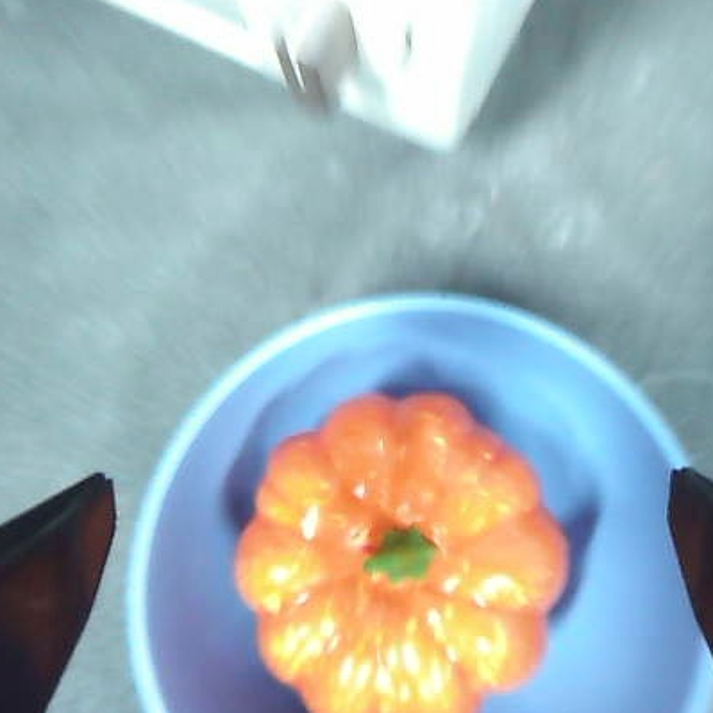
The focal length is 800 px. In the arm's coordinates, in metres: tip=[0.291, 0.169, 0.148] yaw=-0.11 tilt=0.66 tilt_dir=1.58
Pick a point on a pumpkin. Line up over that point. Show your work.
Pumpkin: at (404, 565)
Going straight down, the gripper lands at: (417, 511)
Gap right in the picture: about -0.003 m
Gap up in the picture: about -0.012 m
Picture right, in the arm's axes = (cos(yaw), sin(yaw)) = (cos(-0.11), sin(-0.11)) = (0.994, -0.110)
Picture up, in the arm's axes = (-sin(yaw), cos(yaw)) = (0.110, 0.994)
Move = gap right * picture right + gap up * picture up = -0.003 * (0.994, -0.110) + (-0.012) * (0.110, 0.994) = (-0.004, -0.012) m
New position = tip + move = (0.291, 0.169) + (-0.004, -0.012) = (0.287, 0.157) m
Distance to move = sqrt((-0.004)^2 + (-0.012)^2) = 0.013 m
Lined up before the move (within 0.02 m)? 0.013 < 0.02, so yes
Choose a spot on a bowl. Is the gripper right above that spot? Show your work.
Bowl: at (208, 451)
Going straight down, the gripper lands at: (417, 511)
Gap right in the picture: about -0.053 m
Gap up in the picture: about 0.014 m
Picture right, in the arm's axes = (cos(yaw), sin(yaw)) = (cos(-0.11), sin(-0.11)) = (0.994, -0.110)
Picture up, in the arm's axes = (-sin(yaw), cos(yaw)) = (0.110, 0.994)
Move = gap right * picture right + gap up * picture up = -0.053 * (0.994, -0.110) + 0.014 * (0.110, 0.994) = (-0.051, 0.020) m
New position = tip + move = (0.291, 0.169) + (-0.051, 0.020) = (0.240, 0.189) m
Distance to move = sqrt((-0.051)^2 + 0.020^2) = 0.055 m
Lined up (within 0.02 m)? 0.055 >= 0.02, so no
